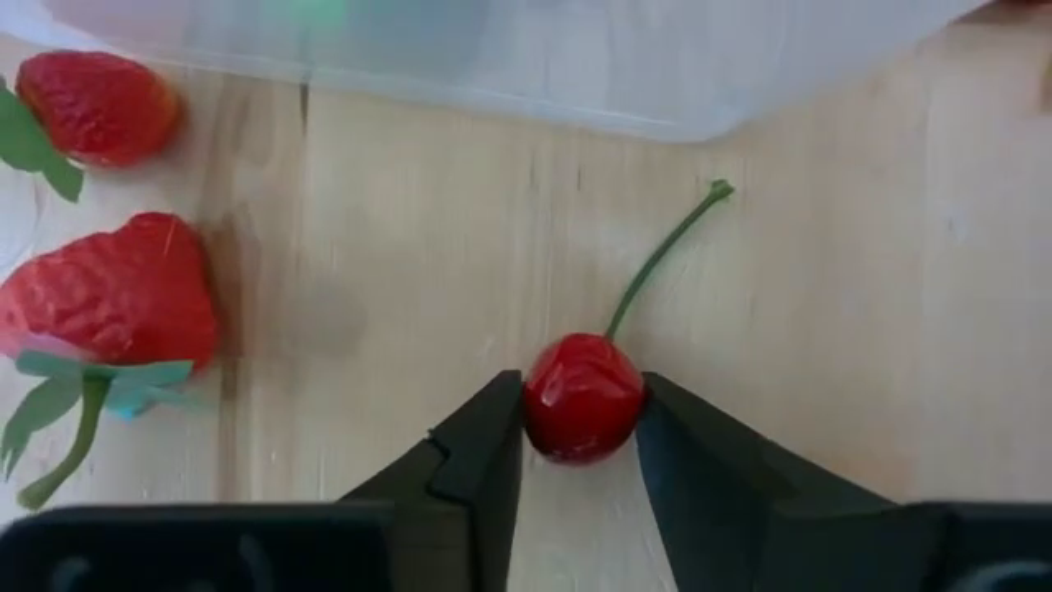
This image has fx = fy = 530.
[request] If this photo were flipped top-to-bottom, which side of the strawberry at (104, 104) would the red cherry at (582, 402) be on: left or right?
[reply] right
[request] Which half of the photo could be discarded by mistake without losing the strawberry at (104, 104), left or right?
[reply] right
